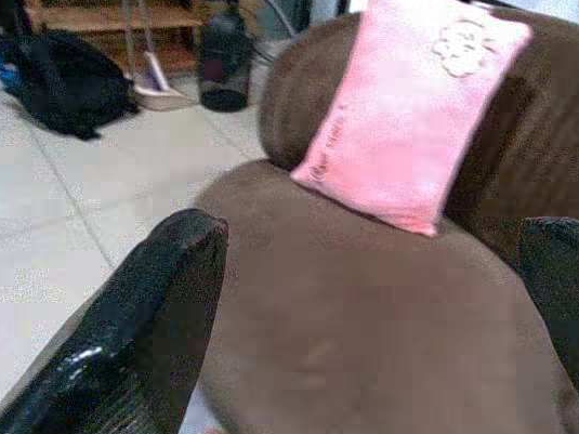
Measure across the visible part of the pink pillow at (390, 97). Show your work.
Real span ≈ 23.4 cm
Edges: (343, 78), (473, 131)
Span in the image = sqrt((473 - 343)^2 + (131 - 78)^2) = 140 px
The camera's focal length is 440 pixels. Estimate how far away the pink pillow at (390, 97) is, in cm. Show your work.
Depth = focal length * real span / span in the image = 440 * 23.4 / 140 = 73.5 cm
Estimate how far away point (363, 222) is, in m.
0.755
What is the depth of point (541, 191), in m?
0.713
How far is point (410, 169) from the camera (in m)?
0.710
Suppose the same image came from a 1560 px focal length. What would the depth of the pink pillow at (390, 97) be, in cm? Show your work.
Depth = focal length * real span / span in the image = 1560 * 23.4 / 140 = 260.7 cm
